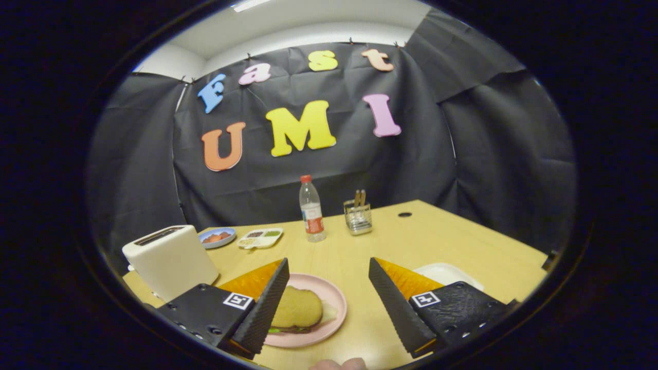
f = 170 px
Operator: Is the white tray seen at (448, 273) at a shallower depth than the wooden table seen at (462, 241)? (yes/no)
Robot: Yes
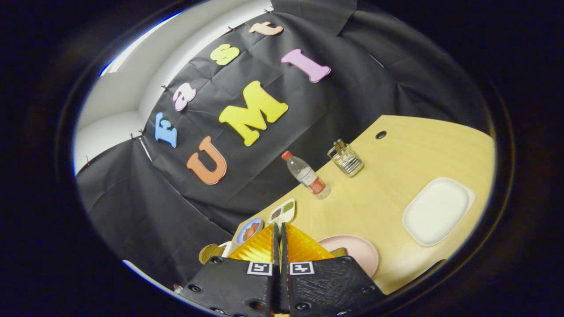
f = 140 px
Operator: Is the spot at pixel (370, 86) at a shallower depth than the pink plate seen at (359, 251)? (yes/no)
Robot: No
